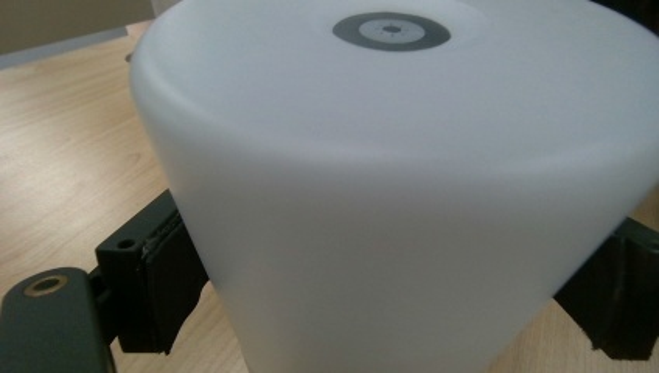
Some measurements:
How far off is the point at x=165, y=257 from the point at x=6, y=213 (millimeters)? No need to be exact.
214 mm
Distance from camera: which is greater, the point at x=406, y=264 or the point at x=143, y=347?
the point at x=143, y=347
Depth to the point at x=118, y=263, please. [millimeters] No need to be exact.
65 mm
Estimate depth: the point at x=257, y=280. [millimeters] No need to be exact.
58 mm
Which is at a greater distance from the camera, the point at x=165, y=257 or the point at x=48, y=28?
the point at x=48, y=28
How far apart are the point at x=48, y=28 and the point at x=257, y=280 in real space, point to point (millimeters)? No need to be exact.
1681 mm
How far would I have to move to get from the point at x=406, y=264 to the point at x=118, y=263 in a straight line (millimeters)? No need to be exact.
55 mm
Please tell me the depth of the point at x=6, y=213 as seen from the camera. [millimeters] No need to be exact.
207 mm
